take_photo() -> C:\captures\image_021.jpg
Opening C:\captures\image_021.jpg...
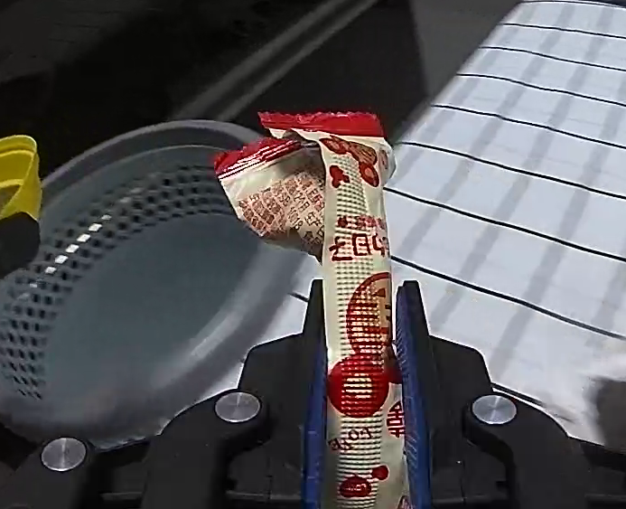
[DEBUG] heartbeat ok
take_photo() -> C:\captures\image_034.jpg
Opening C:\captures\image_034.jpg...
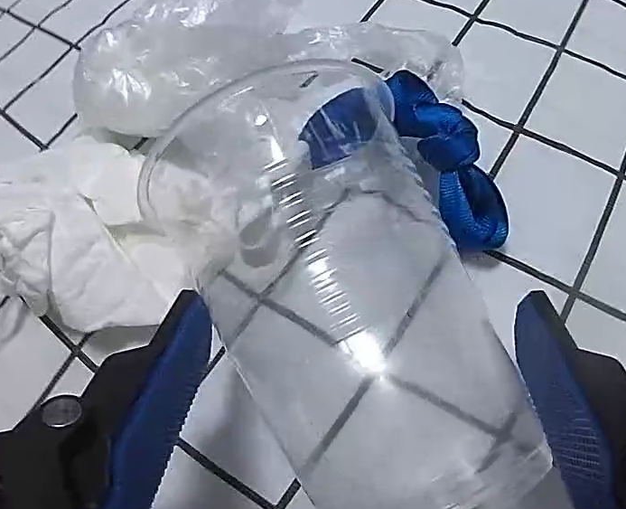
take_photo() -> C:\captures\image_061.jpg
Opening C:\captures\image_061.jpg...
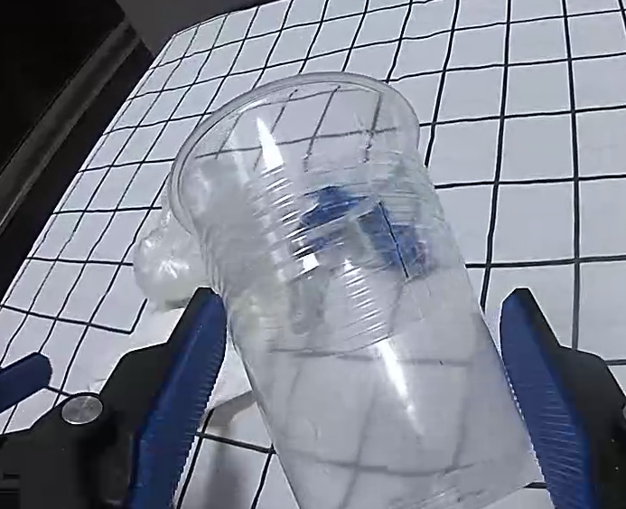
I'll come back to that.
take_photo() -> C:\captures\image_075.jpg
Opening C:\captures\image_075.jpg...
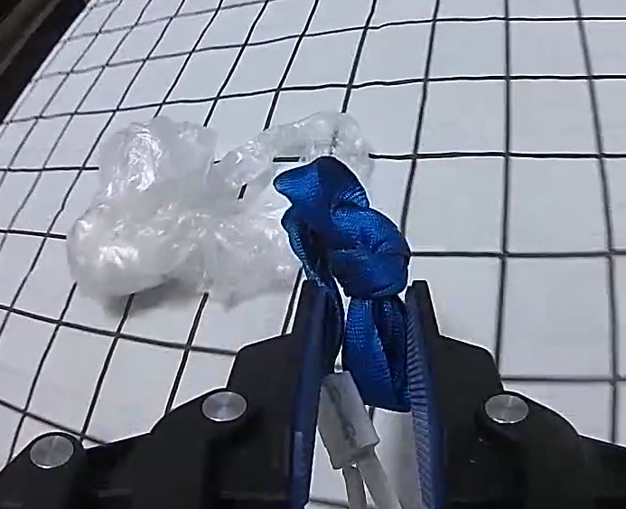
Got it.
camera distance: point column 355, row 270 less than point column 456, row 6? yes
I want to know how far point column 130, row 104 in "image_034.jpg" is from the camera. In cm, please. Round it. 17cm
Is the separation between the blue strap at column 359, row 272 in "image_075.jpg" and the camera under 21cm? yes
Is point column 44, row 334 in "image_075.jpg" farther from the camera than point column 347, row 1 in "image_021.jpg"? no
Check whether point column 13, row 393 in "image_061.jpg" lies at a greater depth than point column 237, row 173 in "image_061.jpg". yes
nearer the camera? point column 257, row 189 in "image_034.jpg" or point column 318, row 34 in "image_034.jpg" point column 257, row 189 in "image_034.jpg"
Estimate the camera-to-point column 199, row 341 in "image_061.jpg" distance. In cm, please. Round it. 11cm
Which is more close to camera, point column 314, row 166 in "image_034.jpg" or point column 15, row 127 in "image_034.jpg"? point column 314, row 166 in "image_034.jpg"
